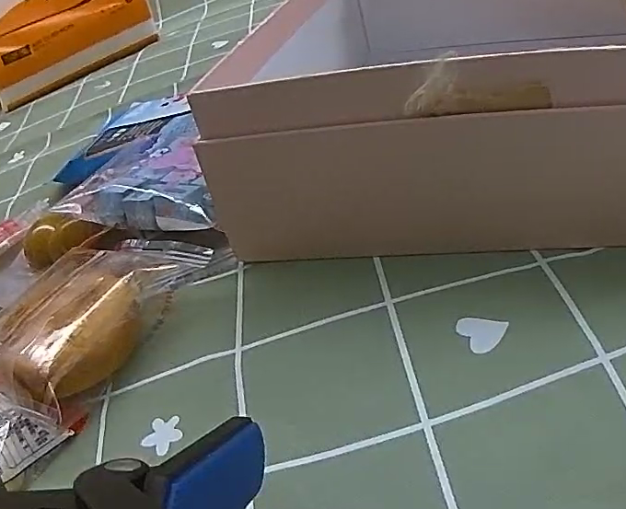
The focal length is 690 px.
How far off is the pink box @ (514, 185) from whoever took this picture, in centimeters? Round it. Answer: 20 cm
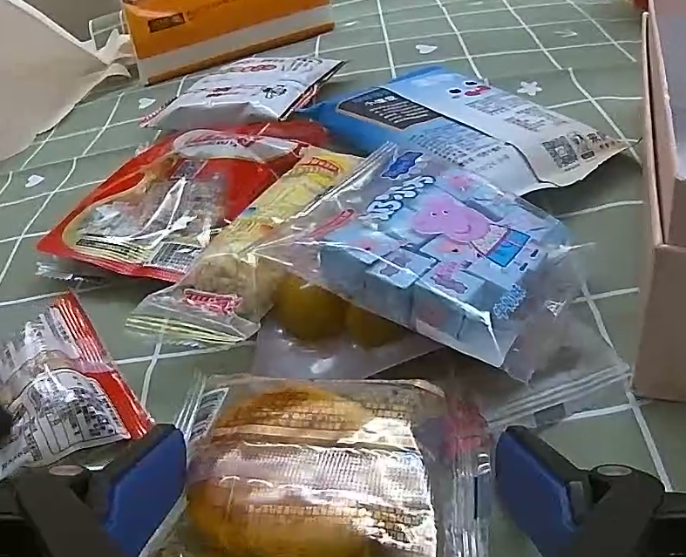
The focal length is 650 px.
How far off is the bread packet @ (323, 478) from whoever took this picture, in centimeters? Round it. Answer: 13 cm
